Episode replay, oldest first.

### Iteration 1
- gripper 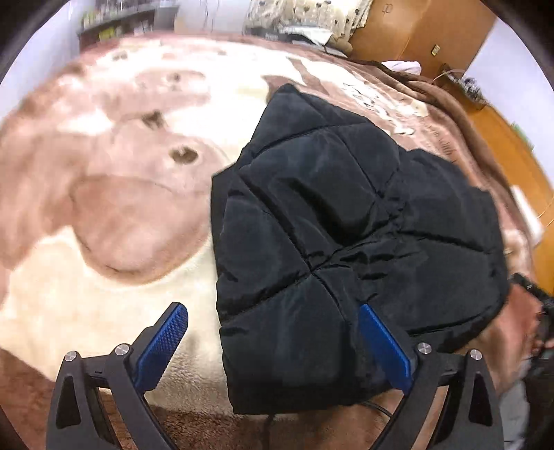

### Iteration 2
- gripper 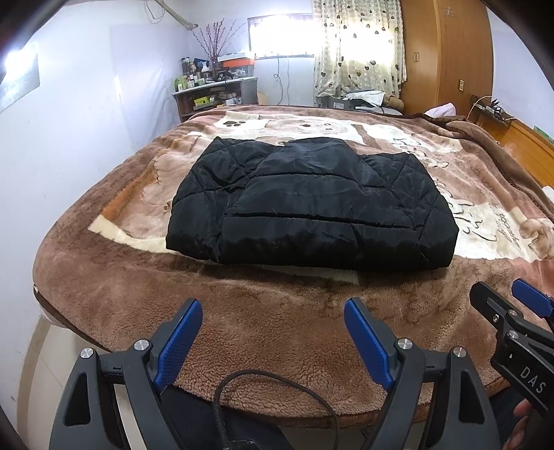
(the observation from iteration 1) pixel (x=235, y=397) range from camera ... 118 mm
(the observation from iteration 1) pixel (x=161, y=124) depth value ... 285 mm
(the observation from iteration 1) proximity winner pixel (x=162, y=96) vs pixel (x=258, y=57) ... pixel (x=162, y=96)
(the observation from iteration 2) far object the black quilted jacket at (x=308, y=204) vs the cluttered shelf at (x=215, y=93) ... the cluttered shelf
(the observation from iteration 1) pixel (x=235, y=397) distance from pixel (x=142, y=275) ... 146 mm
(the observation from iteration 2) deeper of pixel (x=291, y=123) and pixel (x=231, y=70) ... pixel (x=231, y=70)
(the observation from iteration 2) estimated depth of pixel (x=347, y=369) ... 180 mm
